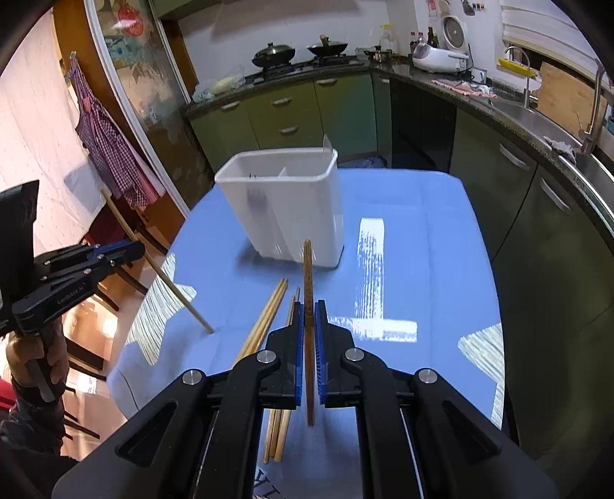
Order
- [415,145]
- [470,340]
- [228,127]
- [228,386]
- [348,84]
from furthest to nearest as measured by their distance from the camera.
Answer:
[228,127], [348,84], [415,145], [470,340], [228,386]

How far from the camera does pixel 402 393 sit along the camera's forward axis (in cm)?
6.5

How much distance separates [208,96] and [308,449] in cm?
192.5

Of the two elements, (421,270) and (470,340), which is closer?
(470,340)

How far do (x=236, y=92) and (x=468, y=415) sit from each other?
1683 millimetres

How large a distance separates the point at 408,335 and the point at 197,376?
0.843 feet

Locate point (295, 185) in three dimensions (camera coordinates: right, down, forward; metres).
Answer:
(-0.009, -0.068, 0.230)

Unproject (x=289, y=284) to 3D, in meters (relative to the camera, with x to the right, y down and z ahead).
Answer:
(-0.022, 0.045, 0.342)

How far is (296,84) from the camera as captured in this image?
123.4 centimetres

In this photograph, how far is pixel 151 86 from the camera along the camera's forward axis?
881 millimetres

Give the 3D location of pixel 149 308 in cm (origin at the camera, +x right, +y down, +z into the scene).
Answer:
(-29.2, 10.3, 36.5)

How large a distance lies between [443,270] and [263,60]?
1678 mm

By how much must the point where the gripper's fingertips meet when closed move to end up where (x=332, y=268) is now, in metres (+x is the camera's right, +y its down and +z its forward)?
(0.039, -0.015, 0.214)

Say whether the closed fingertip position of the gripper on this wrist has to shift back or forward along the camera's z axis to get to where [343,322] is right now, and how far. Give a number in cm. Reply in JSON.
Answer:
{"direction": "forward", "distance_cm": 15.9}

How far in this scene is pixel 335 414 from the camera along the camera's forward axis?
0.217 m

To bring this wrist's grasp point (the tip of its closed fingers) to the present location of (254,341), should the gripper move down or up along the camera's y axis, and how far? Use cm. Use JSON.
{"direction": "down", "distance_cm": 7.8}

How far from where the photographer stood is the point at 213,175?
168.8 cm

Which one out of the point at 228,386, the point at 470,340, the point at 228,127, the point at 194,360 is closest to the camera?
the point at 228,386

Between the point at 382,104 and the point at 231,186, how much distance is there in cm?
146.2

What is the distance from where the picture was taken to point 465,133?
62.9 centimetres

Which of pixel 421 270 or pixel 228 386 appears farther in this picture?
pixel 421 270

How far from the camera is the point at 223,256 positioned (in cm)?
40.5

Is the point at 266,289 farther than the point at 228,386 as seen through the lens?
Yes

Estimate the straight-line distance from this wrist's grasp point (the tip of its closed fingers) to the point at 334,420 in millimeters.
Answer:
174

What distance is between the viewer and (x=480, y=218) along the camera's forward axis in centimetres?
70.9

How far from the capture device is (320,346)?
89mm

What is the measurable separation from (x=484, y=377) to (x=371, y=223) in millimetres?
294
